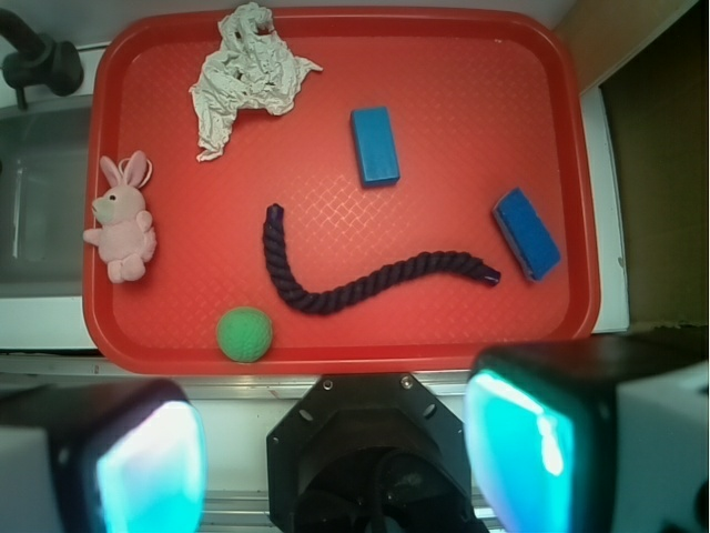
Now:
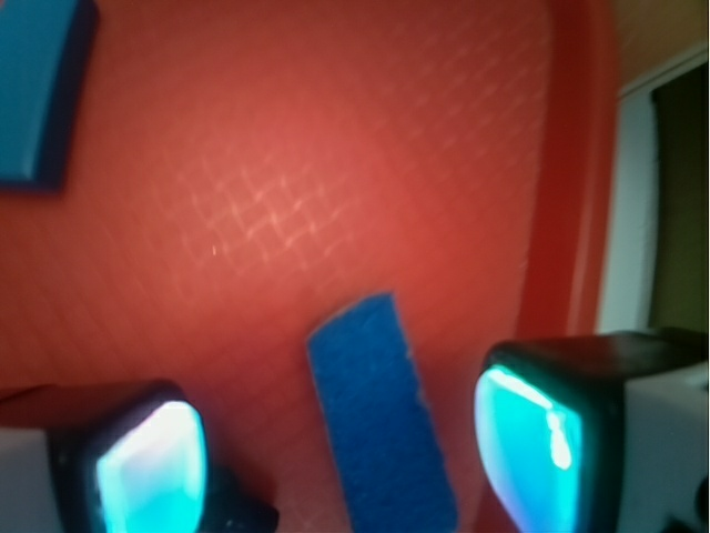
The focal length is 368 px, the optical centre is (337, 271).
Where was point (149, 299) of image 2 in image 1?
[436, 223]
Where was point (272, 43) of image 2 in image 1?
[447, 127]
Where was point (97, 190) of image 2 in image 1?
[409, 192]
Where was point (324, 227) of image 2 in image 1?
[485, 185]
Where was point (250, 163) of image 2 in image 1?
[454, 171]
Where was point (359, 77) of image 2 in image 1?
[480, 129]
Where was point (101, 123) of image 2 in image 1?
[402, 170]
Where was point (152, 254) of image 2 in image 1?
[433, 209]
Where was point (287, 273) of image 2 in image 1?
[478, 204]
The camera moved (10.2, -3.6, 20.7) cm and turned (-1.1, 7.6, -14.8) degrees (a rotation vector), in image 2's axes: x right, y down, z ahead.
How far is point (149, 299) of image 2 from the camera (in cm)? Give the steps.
Same point in image 1: (436, 223)
Lens distortion: small
With the camera's turn undone = (436, 223) rotated by (1.1, -7.6, 14.8) degrees = (395, 237)
Parallax in x = 395 - 149 = 246 px
Pixels from centre = 395 - 337 = 58 px
Depth = (focal length * move right - pixels from centre * move ahead) / parallax = (368 * 10.2 - 58 * 20.7) / 246 = (3753.6 - 1200.6) / 246 = 2553 / 246 = 10.4 cm
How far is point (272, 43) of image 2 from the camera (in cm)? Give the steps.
Same point in image 1: (447, 127)
Lens distortion: too large to triangulate
Estimated depth ~ 10.9 cm
